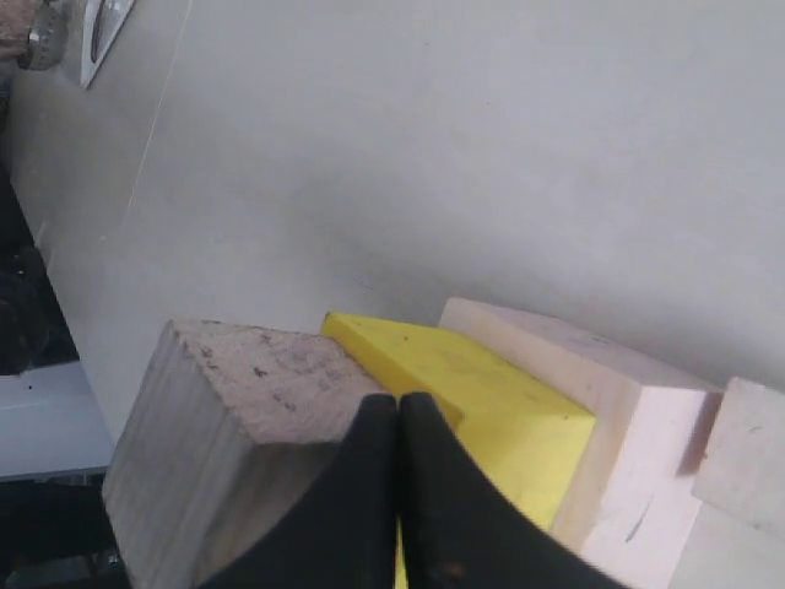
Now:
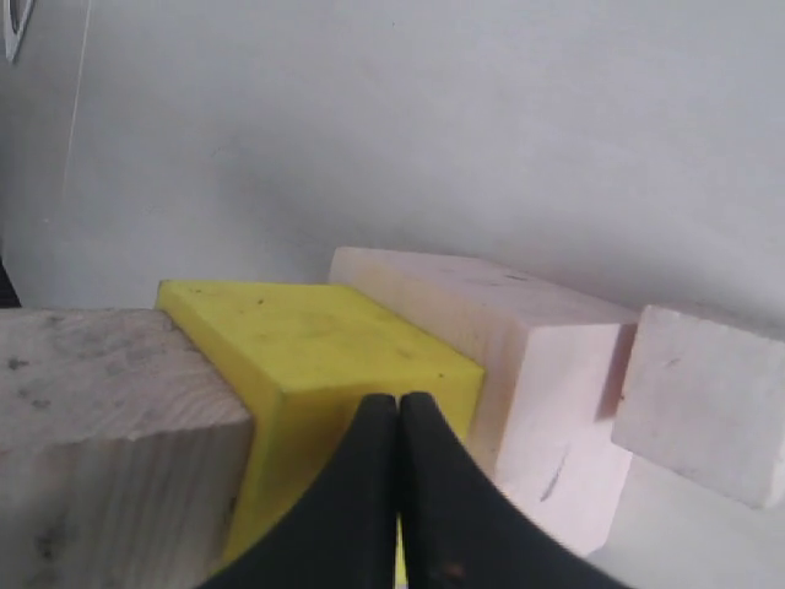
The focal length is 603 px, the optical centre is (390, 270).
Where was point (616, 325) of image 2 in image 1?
[703, 393]
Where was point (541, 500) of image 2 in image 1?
[626, 540]
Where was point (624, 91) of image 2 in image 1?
[708, 186]
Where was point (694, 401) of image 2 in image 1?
[773, 464]
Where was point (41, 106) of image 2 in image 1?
[111, 130]
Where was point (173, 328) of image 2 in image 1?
[345, 356]
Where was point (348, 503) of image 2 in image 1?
on the gripper
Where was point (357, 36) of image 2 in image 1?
[449, 107]
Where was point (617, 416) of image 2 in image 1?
[699, 473]
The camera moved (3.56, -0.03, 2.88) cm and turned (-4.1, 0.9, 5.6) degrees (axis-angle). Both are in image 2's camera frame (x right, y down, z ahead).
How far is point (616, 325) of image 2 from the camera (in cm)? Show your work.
In image 1: (703, 393)
Lens distortion: small
Corrected for the turn = (703, 393) rotated by (4.1, -0.9, -5.6) degrees = (696, 318)
Disparity in x = 696 − 616 = 80 px
Pixels from centre = 696 − 390 = 306 px
Depth = (focal length × move right − pixels from centre × move ahead) / disparity = (603 × 3.56 − 306 × 2.88) / 80 = (2146.68 − 881.28) / 80 = 1265.4 / 80 = 15.8 cm
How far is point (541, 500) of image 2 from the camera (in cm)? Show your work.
In image 1: (626, 540)
Lens distortion: small
Corrected for the turn = (626, 540) rotated by (4.1, -0.9, -5.6) degrees = (631, 466)
Disparity in x = 631 − 541 = 90 px
Pixels from centre = 631 − 390 = 241 px
Depth = (focal length × move right − pixels from centre × move ahead) / disparity = (603 × 3.56 − 241 × 2.88) / 90 = (2146.68 − 694.08) / 90 = 1452.6 / 90 = 16.1 cm
